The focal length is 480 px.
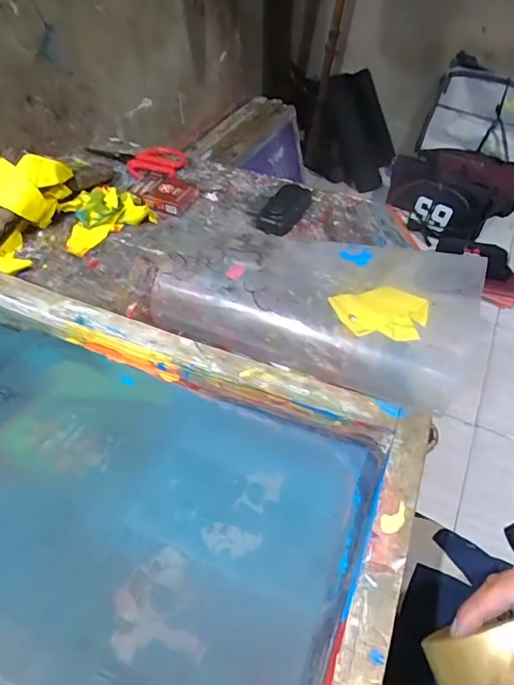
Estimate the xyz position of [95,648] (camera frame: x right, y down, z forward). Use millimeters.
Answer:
(-114, 216, 344)

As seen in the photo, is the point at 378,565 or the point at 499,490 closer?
the point at 378,565

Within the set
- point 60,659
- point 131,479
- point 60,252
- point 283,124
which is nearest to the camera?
point 60,659

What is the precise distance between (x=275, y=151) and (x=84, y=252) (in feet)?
2.08

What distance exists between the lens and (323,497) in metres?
0.42

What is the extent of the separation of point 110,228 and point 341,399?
0.41 metres

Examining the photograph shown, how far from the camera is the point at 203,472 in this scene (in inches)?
16.95

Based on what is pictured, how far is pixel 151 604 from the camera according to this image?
0.36 m

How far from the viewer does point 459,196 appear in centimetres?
148.4

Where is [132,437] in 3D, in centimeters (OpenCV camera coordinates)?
(-11.6, 8.9, 45.5)

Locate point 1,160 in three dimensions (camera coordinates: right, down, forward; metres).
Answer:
(-0.332, -0.237, 0.630)

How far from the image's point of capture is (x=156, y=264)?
622mm

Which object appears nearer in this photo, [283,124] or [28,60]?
[28,60]

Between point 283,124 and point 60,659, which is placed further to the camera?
point 283,124

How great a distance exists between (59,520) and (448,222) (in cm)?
144.2

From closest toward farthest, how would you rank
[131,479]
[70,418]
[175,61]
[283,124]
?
[131,479] < [70,418] < [175,61] < [283,124]

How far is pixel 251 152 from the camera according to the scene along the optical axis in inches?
41.20

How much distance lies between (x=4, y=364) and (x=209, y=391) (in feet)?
0.72

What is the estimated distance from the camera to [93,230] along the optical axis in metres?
0.66

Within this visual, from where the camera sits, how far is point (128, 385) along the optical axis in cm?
49.8

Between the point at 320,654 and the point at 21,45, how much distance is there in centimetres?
79.9

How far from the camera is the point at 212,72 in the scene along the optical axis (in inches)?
42.14

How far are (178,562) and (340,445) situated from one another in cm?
17.4
